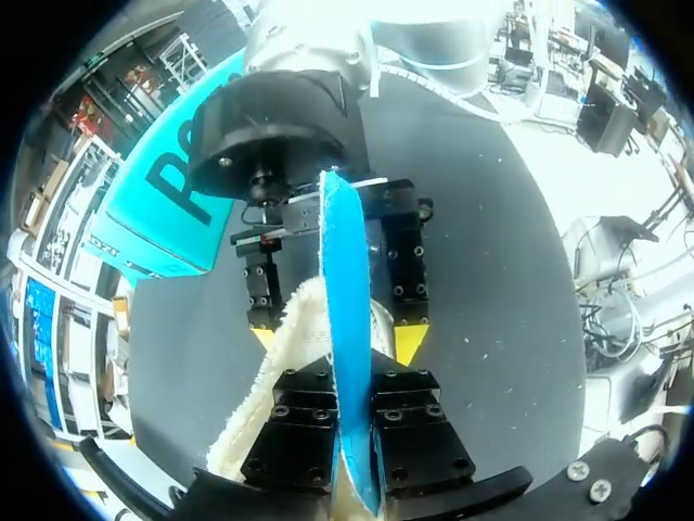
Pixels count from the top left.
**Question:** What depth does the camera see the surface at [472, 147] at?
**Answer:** The surface at [472, 147] sits about 199 mm away.

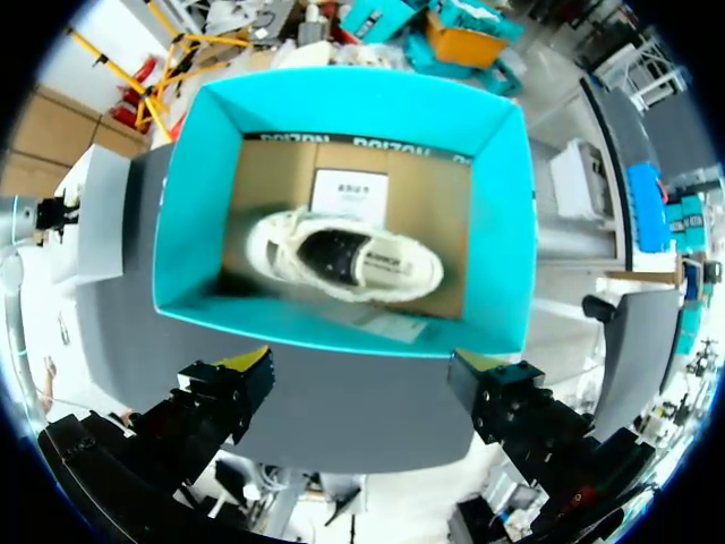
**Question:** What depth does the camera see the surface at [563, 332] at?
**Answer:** The surface at [563, 332] sits about 361 mm away.

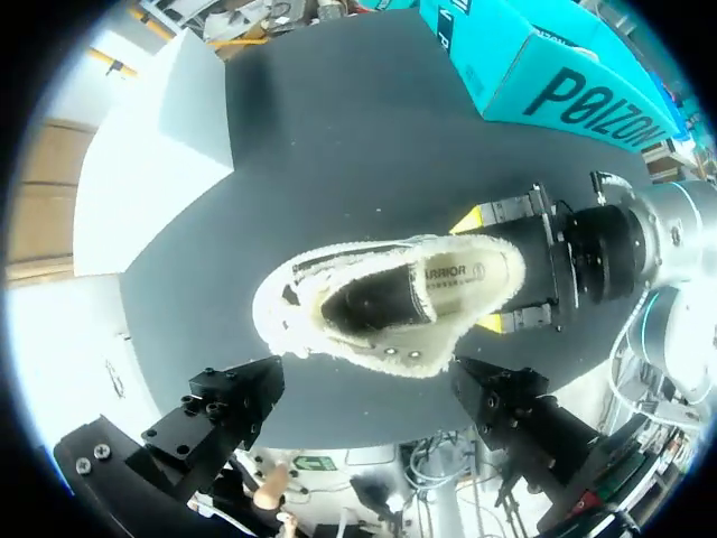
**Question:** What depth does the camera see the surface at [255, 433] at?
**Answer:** The surface at [255, 433] sits about 75 mm away.

